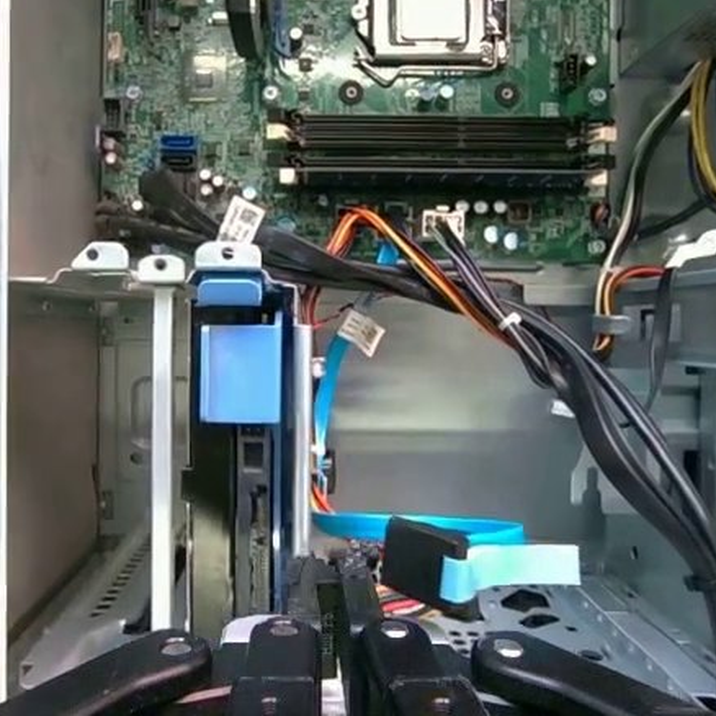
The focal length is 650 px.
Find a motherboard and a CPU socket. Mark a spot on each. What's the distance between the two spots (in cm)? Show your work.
Motherboard: at (416, 77), depth ≈ 31.1 cm
CPU socket: at (427, 20), depth ≈ 30.7 cm
Gap in the image plane ≈ 2.6 cm
Depth gap = 31.1 - 30.7 = 0.4 cm
Total distance = √(gap in the image plane² + depth gap²) = √(2.6² + 0.4²) = 2.6 cm
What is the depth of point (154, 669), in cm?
9.8
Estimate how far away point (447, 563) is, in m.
0.16
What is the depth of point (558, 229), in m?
0.31
